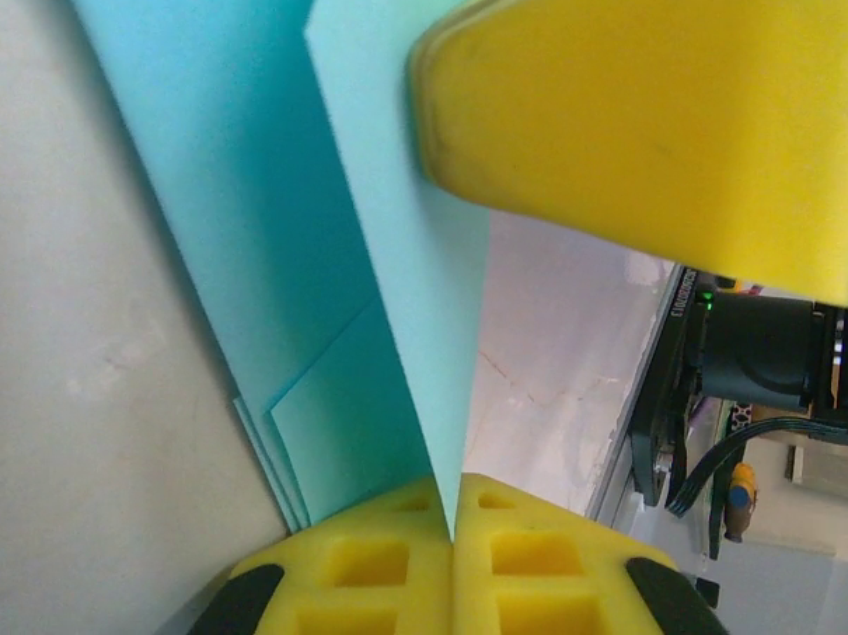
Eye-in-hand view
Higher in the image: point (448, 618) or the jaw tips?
the jaw tips
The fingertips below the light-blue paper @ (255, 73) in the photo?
yes
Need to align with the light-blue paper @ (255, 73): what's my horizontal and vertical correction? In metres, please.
0.022 m to the left, 0.068 m up
